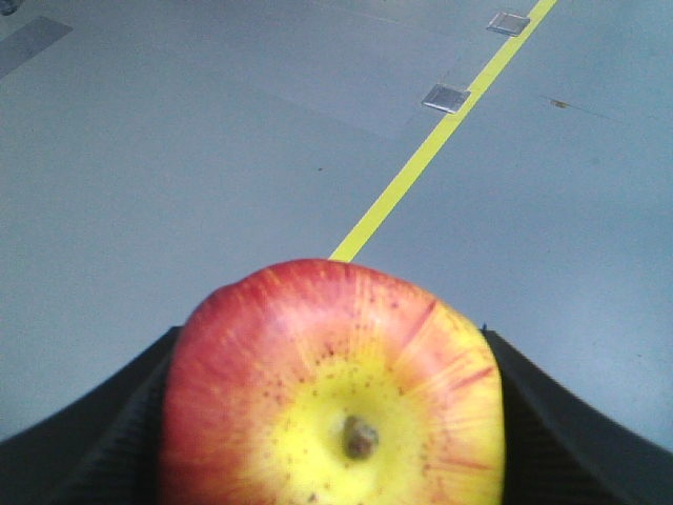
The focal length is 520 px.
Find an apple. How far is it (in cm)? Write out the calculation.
Position in the image: (326, 383)
Edges: (167, 382), (500, 382)
Apparent span = 500 − 167 = 333 px
Actual span ≈ 6.0 cm
Distance = focal length × actual span / apparent span = 520 × 6.0 / 333 = 9.4 cm
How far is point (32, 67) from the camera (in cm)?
208.2
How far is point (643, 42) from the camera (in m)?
1.717
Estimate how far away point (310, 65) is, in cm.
187.3
